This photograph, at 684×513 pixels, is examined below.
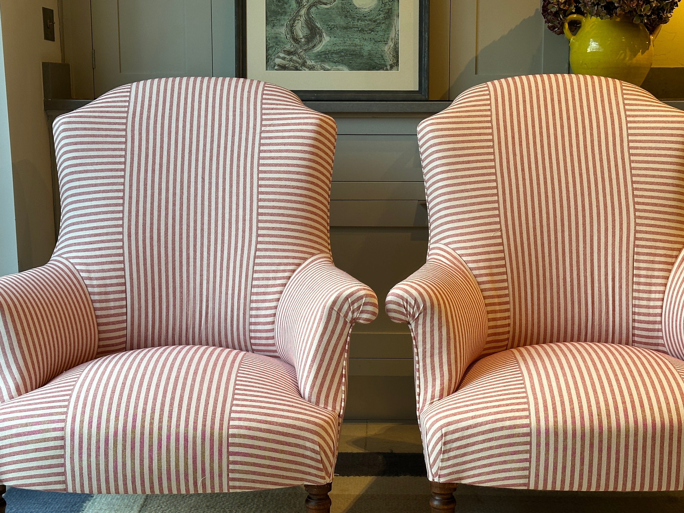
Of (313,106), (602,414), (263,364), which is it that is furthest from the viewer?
(313,106)

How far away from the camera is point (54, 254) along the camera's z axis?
68.1 inches

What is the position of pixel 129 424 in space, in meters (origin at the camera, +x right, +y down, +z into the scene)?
(-0.37, 0.30, 1.29)

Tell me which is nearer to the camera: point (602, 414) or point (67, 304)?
point (602, 414)

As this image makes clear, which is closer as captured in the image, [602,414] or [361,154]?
[602,414]

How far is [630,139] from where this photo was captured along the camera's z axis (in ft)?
5.49

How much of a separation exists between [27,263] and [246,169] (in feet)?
2.39

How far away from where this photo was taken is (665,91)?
8.37ft

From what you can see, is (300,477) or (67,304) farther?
(67,304)

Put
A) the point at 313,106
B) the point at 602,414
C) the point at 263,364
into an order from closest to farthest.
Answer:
the point at 602,414 → the point at 263,364 → the point at 313,106

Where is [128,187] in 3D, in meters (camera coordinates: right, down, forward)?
(-0.50, -0.16, 1.70)

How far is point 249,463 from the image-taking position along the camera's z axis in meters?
1.30

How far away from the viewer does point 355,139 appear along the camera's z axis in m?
2.07

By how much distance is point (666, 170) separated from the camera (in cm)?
165

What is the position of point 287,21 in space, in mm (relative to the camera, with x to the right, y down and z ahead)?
(-168, -718, 2214)

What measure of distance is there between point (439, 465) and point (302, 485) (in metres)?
0.38

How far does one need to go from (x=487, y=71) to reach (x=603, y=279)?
0.88 metres

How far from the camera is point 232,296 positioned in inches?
66.4

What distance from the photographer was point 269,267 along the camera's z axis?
168 cm

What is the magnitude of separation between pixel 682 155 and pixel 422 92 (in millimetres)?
813

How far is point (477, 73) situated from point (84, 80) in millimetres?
1236

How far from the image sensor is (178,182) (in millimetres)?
1712

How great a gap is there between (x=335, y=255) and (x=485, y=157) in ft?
2.10
